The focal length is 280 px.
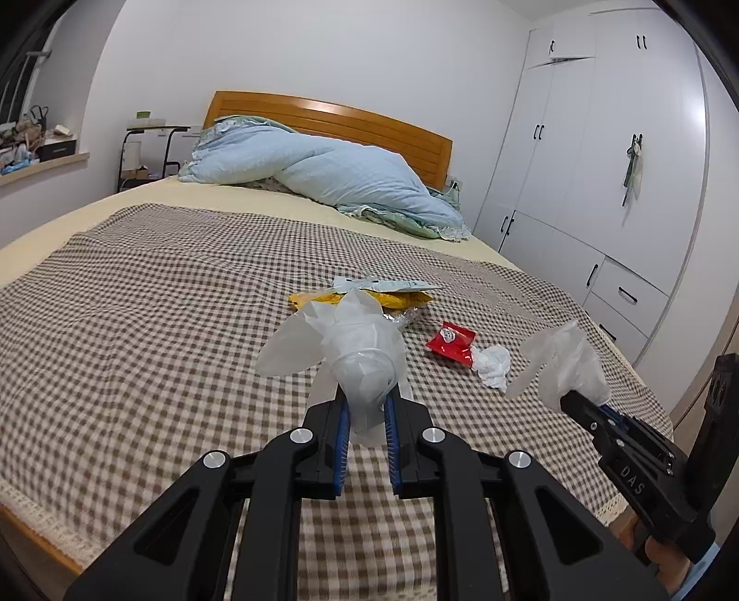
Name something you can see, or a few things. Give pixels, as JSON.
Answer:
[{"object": "translucent plastic bag", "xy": [351, 342]}, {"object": "checked bedspread", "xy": [139, 287]}]

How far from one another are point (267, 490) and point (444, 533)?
40 millimetres

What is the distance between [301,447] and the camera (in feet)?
0.221

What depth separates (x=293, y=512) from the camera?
0.049 metres

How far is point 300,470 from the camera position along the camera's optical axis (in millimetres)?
63

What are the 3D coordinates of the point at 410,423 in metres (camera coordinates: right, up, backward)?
(0.014, -0.036, -0.082)

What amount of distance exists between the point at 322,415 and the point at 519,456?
0.061 meters

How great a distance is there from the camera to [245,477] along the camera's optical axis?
60mm

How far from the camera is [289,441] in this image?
0.070 m

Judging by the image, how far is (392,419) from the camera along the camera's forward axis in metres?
0.085

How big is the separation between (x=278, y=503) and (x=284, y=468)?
0.011 m

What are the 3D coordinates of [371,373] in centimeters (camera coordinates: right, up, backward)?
(0.2, -2.3, -9.8)

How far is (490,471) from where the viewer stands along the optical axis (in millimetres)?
62

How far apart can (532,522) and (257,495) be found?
6.1cm

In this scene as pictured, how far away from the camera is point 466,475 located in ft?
0.186
